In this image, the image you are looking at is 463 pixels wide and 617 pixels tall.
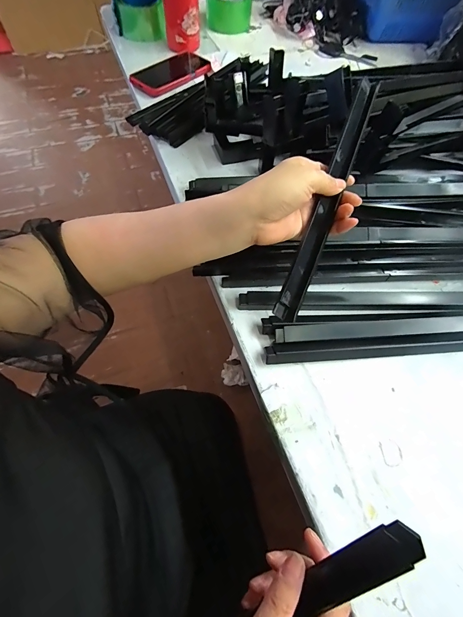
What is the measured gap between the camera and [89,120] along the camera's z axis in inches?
67.04

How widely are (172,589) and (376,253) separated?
1.473 feet

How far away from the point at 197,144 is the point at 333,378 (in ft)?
1.413

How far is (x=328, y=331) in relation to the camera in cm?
33.8

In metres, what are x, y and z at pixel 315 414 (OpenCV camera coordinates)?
(0.087, 0.109, 0.309)

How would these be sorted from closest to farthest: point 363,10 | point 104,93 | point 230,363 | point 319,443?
point 319,443
point 363,10
point 230,363
point 104,93

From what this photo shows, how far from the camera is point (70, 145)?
1.595 metres

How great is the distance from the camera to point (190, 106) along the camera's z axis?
0.518 metres

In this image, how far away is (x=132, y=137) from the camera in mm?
1661

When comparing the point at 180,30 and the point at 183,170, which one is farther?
the point at 180,30

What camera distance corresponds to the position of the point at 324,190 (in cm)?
28.4

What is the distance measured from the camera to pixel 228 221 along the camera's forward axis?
0.266 meters

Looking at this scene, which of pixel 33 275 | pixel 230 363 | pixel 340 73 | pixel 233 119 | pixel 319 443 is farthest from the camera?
pixel 230 363

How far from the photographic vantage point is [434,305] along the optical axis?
35.5 centimetres

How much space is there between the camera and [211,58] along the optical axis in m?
0.604

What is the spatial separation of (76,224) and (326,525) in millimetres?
375

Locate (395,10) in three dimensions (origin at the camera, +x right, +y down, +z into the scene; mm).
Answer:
(352, -637, 642)

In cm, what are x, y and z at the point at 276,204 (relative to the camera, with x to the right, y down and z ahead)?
(3.8, -8.8, 25.5)

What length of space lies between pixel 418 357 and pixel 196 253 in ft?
0.907

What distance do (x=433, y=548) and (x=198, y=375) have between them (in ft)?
2.833

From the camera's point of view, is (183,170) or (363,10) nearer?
(183,170)

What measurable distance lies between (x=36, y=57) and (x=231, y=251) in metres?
2.564

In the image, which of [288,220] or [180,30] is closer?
[288,220]
